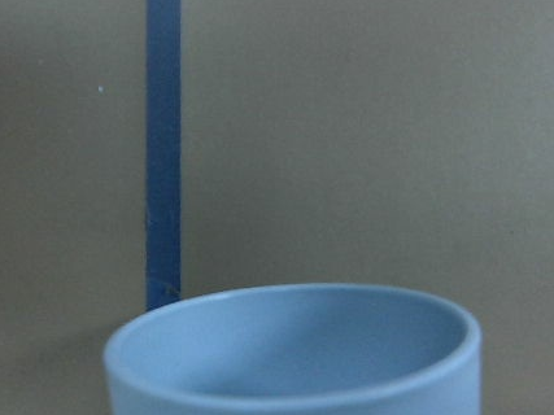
Prompt: Depth estimate for the point at [481, 82], please. (Unit: cm)
Response: The camera is separated from the point at [481, 82] by 19.1 cm.

Prompt: Depth estimate for the point at [326, 396], please. (Unit: cm)
Response: The camera is separated from the point at [326, 396] by 11.7 cm.

Prompt: Depth estimate for the point at [4, 86], please. (Unit: cm)
Response: The camera is separated from the point at [4, 86] by 17.3 cm.

Prompt: Depth estimate for the point at [312, 117], please. (Unit: cm)
Response: The camera is separated from the point at [312, 117] by 18.4 cm.

